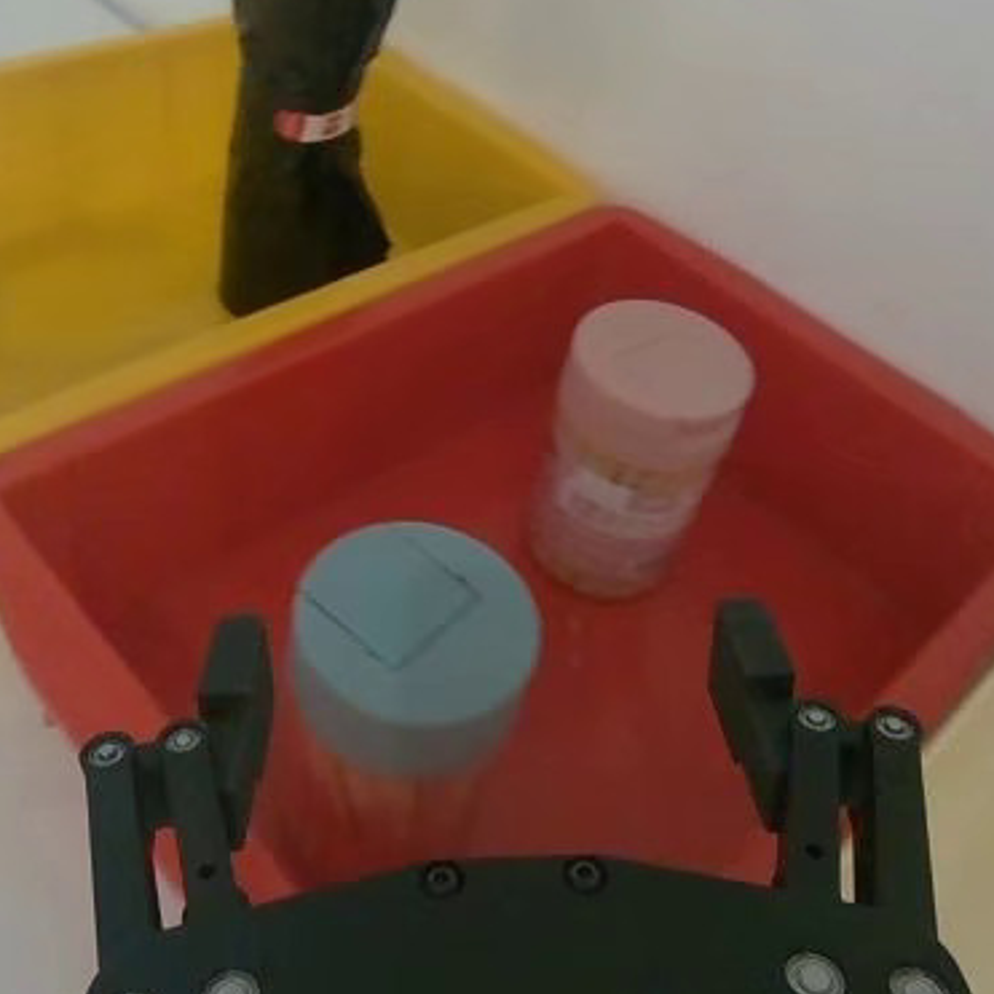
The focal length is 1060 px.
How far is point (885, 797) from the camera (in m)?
0.140
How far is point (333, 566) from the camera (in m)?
0.213
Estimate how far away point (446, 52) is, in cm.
41.2
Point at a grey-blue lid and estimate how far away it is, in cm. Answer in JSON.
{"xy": [419, 622], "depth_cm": 20.6}
